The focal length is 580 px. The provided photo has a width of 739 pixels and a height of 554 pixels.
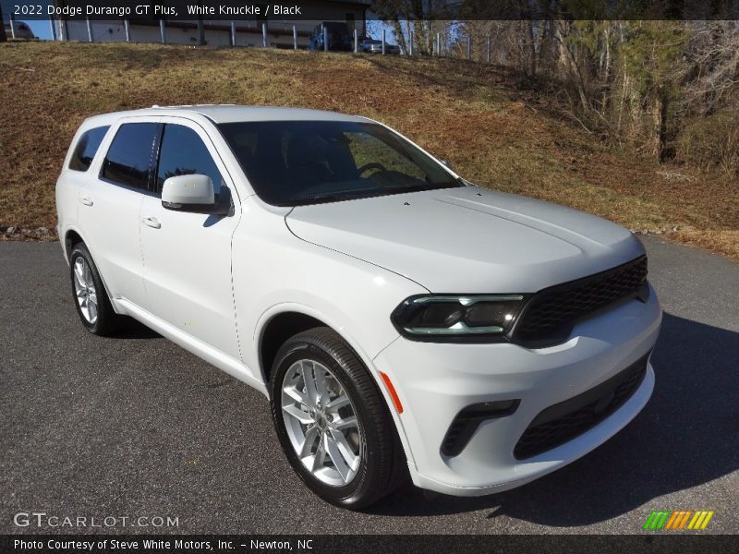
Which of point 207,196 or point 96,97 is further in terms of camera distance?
point 96,97

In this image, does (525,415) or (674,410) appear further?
(674,410)

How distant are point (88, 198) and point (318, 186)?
84.7 inches

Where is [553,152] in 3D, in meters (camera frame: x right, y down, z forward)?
(4.56, -3.08, 14.40)

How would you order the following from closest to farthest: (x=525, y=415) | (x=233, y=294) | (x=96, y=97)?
1. (x=525, y=415)
2. (x=233, y=294)
3. (x=96, y=97)

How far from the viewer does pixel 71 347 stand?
15.1 feet

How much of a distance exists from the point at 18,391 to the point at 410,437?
2.95 metres

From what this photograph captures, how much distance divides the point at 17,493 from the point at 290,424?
1.35 metres

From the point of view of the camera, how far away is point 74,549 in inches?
97.3

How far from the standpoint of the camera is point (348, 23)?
1448 inches

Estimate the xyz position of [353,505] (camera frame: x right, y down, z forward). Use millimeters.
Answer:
(-72, 1016, 2584)

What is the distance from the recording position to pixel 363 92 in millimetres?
17531

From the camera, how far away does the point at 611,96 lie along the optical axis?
54.1 feet

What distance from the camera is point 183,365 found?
167 inches

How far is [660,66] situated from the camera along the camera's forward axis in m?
13.2

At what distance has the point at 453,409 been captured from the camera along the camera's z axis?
7.13ft

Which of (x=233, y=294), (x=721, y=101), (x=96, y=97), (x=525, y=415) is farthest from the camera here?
(x=96, y=97)

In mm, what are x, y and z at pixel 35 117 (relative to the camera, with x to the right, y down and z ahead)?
(-8662, -4133, 15086)

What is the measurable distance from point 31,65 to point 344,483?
20.5 meters

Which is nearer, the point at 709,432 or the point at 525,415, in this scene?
the point at 525,415

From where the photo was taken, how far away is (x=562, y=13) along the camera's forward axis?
17422mm

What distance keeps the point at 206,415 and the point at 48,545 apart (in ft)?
3.85

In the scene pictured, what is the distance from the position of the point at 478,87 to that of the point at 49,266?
50.6ft
